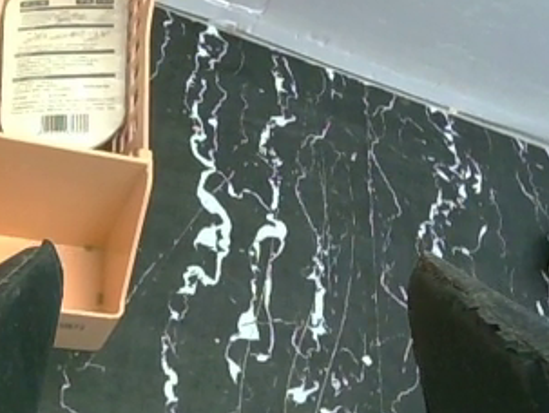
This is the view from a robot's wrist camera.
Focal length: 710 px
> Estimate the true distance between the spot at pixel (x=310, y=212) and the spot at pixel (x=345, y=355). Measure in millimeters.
104 mm
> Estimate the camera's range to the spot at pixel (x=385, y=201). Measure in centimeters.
53.4 cm
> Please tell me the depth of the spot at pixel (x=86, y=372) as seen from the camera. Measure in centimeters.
36.7 cm
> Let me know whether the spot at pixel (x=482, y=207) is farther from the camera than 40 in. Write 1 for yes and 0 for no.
0
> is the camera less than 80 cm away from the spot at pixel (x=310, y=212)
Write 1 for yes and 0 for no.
1
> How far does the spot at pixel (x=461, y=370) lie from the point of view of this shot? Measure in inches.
4.6 in
